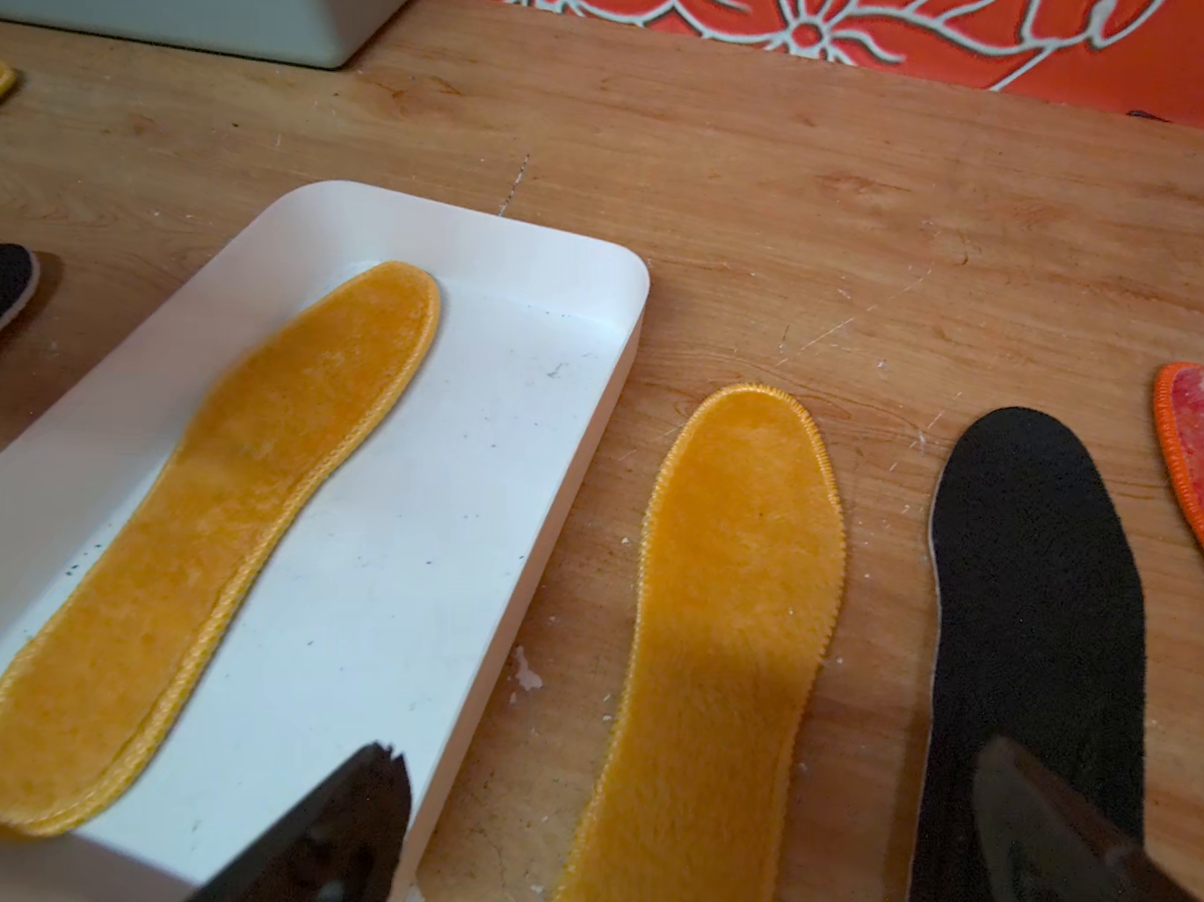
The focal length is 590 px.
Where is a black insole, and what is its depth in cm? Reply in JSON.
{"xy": [1040, 591], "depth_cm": 22.8}
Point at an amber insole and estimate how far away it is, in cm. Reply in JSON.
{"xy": [91, 694], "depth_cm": 19.4}
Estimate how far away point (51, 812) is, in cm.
17.6
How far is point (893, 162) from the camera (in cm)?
40.4
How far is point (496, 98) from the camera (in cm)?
42.8
